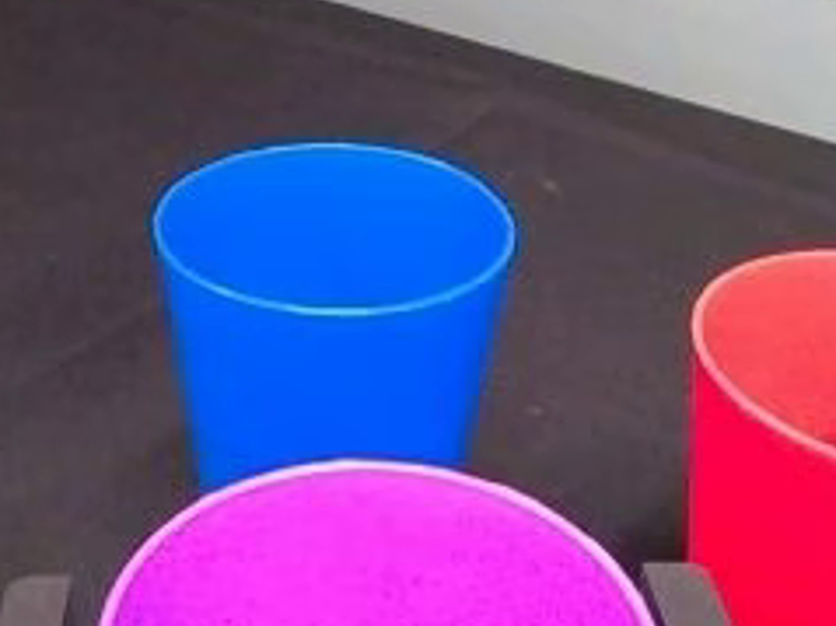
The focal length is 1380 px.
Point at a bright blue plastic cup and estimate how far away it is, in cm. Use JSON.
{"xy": [330, 267], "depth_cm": 28.2}
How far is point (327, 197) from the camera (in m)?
0.28
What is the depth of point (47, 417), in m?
0.33
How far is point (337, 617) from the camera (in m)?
0.18
